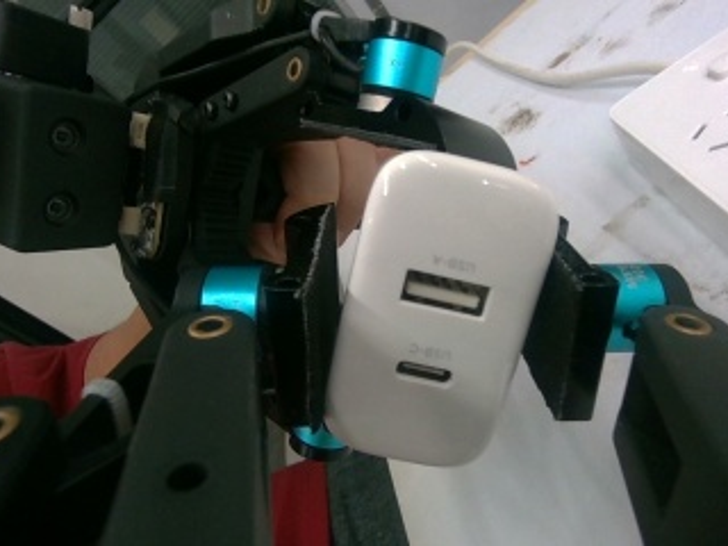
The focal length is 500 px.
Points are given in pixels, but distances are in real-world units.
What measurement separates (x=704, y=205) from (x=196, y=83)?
172 millimetres

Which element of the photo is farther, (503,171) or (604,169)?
(604,169)

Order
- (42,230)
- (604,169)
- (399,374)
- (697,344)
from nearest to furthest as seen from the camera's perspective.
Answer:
(697,344)
(399,374)
(42,230)
(604,169)

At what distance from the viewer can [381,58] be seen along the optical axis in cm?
10.4

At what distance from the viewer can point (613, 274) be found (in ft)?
0.296

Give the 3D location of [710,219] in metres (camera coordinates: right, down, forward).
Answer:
(0.122, -0.019, 0.168)

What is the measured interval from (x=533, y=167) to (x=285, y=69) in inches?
8.16

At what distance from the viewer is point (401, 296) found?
3.45 inches

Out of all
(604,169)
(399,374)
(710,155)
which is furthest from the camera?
(604,169)

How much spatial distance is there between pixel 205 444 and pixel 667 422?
0.189ft

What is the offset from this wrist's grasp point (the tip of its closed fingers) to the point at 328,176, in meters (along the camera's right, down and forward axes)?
(-0.025, -0.043, 0.066)

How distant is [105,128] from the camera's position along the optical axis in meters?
0.149

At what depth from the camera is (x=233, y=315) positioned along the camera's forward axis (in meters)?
0.078

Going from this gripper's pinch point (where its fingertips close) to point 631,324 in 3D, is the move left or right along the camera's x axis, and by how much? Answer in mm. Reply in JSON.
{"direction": "right", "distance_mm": 35}

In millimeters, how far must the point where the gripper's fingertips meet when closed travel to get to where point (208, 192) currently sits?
78

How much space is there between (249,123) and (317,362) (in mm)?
73

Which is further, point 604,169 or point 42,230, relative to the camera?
point 604,169

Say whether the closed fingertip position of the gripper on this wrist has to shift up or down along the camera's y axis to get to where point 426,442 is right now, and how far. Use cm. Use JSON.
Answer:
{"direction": "down", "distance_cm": 2.3}

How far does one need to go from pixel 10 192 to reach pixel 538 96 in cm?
30.8

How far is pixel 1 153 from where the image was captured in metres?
0.137

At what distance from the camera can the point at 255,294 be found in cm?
8.6

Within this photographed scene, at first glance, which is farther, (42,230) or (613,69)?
(613,69)

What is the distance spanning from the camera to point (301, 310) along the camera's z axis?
0.083 meters

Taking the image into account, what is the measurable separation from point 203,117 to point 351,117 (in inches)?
2.46

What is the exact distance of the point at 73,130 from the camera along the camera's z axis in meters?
0.143

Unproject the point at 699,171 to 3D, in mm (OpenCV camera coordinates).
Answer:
(116, -35, 166)

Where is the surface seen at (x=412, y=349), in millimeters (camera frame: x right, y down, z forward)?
(9, 14, 89)
